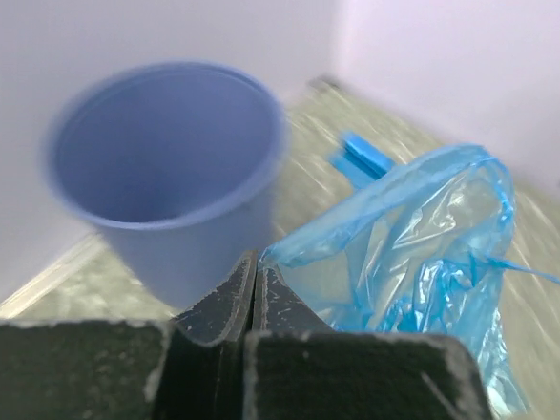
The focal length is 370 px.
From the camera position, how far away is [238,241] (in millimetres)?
393

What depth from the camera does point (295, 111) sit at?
826mm

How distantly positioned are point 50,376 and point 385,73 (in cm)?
86.6

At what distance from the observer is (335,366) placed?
0.03m

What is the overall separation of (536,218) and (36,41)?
78.6 centimetres

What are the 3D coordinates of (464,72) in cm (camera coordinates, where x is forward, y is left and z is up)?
(68.8, -33.8, 25.3)

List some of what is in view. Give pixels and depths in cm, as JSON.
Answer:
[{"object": "small blue packet", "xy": [361, 157], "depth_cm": 72.1}]

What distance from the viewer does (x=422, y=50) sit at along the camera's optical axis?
0.72 m

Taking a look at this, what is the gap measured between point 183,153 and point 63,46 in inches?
7.51

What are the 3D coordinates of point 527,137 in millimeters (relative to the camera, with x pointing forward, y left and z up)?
(682, -451, 131)

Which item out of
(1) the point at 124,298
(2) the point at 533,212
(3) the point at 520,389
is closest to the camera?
(3) the point at 520,389

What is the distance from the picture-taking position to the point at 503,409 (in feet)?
1.54

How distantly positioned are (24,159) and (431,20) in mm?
692

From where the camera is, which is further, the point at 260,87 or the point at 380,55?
the point at 380,55

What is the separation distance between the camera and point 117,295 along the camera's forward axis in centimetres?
56.6

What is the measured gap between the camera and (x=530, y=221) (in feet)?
2.13

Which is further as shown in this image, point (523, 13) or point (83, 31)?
point (523, 13)

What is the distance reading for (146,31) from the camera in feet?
1.65
